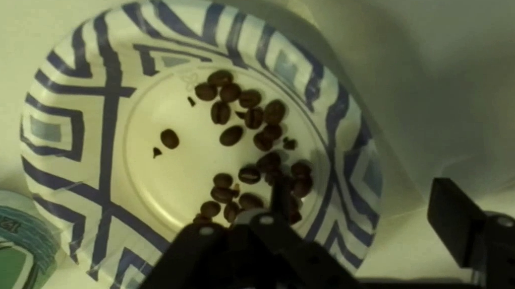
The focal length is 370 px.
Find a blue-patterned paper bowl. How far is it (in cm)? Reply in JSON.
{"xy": [119, 196], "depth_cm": 18.6}
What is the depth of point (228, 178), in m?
0.18
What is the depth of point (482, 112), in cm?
15.5
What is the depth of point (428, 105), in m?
0.16
